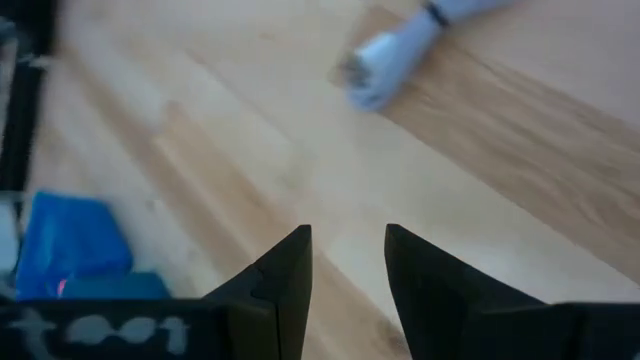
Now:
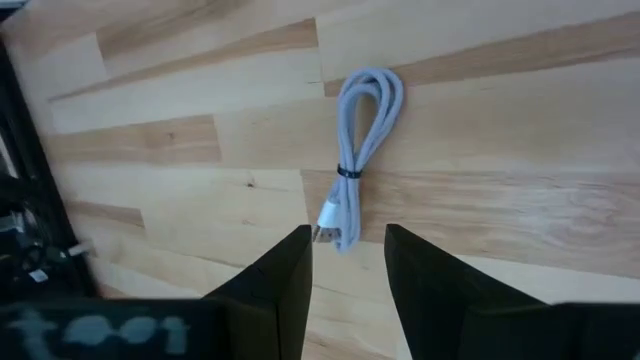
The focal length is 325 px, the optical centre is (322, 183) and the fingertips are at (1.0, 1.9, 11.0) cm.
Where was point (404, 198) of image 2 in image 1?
[462, 87]
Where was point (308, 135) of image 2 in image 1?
out of view
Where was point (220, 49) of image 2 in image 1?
out of view
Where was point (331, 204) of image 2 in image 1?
[391, 39]
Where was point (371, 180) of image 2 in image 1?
[442, 51]
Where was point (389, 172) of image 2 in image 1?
[469, 52]
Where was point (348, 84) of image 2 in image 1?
out of view
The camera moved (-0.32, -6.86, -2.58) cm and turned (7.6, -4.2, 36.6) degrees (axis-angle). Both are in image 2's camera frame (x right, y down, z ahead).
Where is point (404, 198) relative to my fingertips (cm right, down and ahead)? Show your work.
Same point in image 1: (462, 87)
Lens distortion: small
Without the rotation = (462, 87) rotated by (-7.6, 4.2, -36.6) degrees = (411, 58)
Disparity in y = 58 - 198 = -140 px
Pixels from centre = 58 - 183 = -125 px
Depth = (focal length * move down - pixels from centre * move ahead) / disparity = (325 * (-6.86) - (-125) * (-2.58)) / (-140) = (-2229.5 - 322.5) / (-140) = -2552 / (-140) = 18.2 cm
Right of the camera = (x - centre x) * depth / focal length = (404 - 322) * 18.2 / 325 = 4.6 cm
Down from the camera = (y - centre y) * depth / focal length = (198 - 183) * 18.2 / 325 = 0.8 cm
From the fingertips = (right, down, depth) - fingertips = (4.6, 0.8, 18.2) - (1.0, 1.9, 11.0) = (3.6, -1.1, 7.2) cm
If I closed now, would that point be between the fingertips? no
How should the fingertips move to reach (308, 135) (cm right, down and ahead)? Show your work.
Same point in image 1: out of view, so can't triangulate
Estimated depth ≈ 20.3 cm
Right of the camera = (x - centre x) * depth / focal length = (308 - 322) * 20.3 / 325 = -0.9 cm
Down from the camera = (y - centre y) * depth / focal length = (135 - 183) * 20.3 / 325 = -3.0 cm
From the fingertips = (right, down, depth) - fingertips = (-0.9, -3.0, 20.3) - (1.0, 1.9, 11.0) = (-1.9, -4.9, 9.3) cm
If I closed now, would that point be between the fingertips? no
